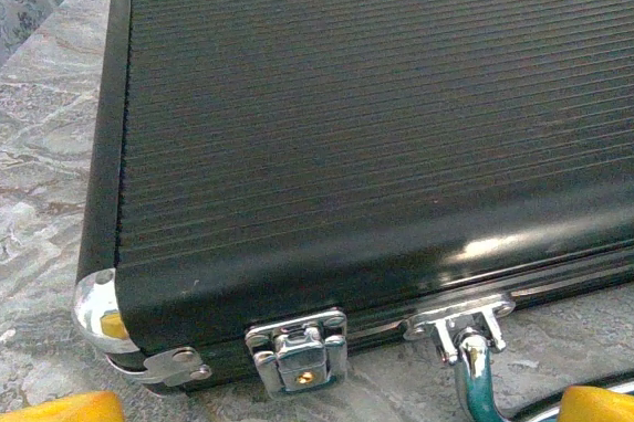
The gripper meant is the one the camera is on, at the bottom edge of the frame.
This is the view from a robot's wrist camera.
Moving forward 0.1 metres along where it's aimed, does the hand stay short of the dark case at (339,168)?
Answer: No
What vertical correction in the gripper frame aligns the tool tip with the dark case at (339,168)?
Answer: Up: 0.041 metres
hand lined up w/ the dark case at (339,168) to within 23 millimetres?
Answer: No
